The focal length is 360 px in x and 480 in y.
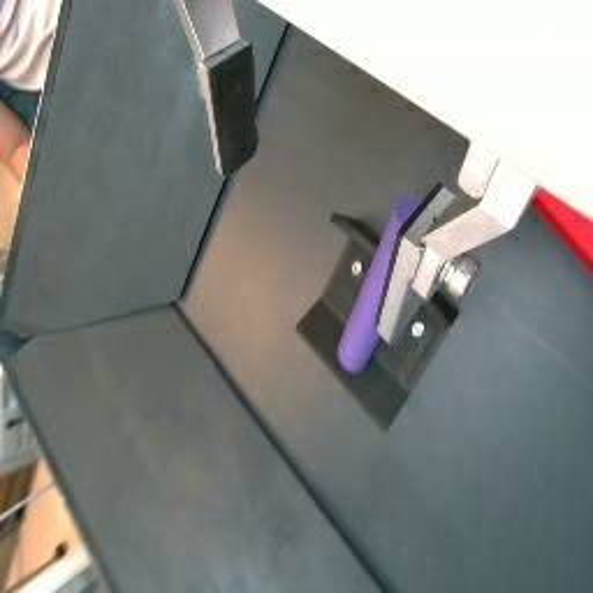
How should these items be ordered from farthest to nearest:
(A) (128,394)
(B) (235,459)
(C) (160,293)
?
1. (C) (160,293)
2. (A) (128,394)
3. (B) (235,459)

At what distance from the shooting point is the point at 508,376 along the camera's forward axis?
32.2cm

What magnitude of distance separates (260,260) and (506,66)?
0.39 meters

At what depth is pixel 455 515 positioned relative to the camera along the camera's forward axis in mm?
350

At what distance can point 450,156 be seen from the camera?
335 millimetres

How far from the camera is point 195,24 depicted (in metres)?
0.13

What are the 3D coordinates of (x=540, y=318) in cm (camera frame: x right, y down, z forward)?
(21.5, 1.4, 30.7)

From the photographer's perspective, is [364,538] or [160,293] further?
[160,293]

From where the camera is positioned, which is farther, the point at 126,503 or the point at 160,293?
the point at 160,293

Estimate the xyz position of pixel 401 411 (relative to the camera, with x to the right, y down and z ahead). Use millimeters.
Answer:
(115, 88, 370)

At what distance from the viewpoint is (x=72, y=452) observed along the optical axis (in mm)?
436

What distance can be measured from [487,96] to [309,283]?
1.126 ft

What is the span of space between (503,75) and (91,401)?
510 millimetres

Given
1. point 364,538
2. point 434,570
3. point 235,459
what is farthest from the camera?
point 235,459

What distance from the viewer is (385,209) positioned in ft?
1.21

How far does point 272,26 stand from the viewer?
399 millimetres

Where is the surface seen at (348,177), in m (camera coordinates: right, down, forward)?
(0.062, -0.095, 0.384)

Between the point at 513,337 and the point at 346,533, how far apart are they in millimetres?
239

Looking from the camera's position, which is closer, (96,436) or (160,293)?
(96,436)

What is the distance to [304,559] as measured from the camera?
1.288 feet

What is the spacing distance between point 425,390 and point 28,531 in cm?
252.8

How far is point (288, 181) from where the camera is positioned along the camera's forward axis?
0.42 meters

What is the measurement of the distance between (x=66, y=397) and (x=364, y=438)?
1.241 feet
